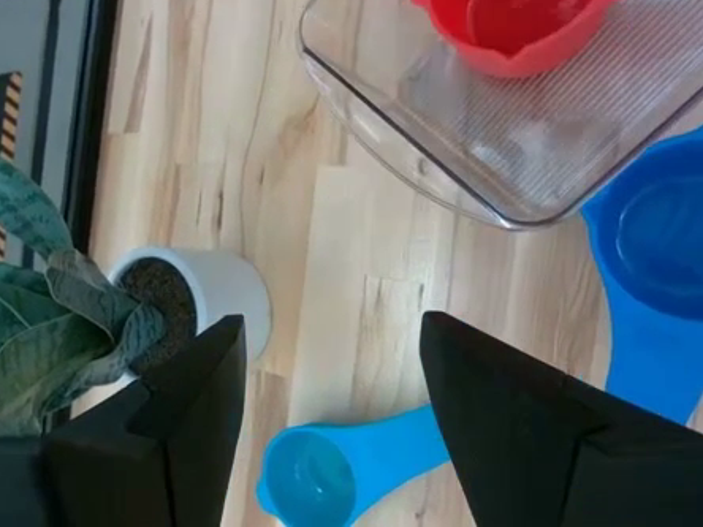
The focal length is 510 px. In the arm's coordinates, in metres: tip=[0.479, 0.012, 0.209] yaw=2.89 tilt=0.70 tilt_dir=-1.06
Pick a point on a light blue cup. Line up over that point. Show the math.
Light blue cup: pixel (311, 475)
Spot straight below the gripper: (490, 322)
Offset right in the picture: about -0.112 m
Offset up in the picture: about -0.097 m
Picture right, in the arm's axes = (cos(yaw), sin(yaw)) = (cos(2.89), sin(2.89)) = (-0.969, 0.249)
Picture up, in the arm's axes = (-sin(yaw), cos(yaw)) = (-0.249, -0.969)
Move = offset right * picture right + offset up * picture up = -0.112 * (-0.969, 0.249) + (-0.097) * (-0.249, -0.969) = (0.133, 0.066) m
Target = tip + move = (0.479, 0.012) + (0.133, 0.066) = (0.612, 0.078) m
Distance to move = sqrt(0.133^2 + 0.066^2) = 0.148 m
Lined up before moving (within 0.02 m)? 0.148 >= 0.02, so no
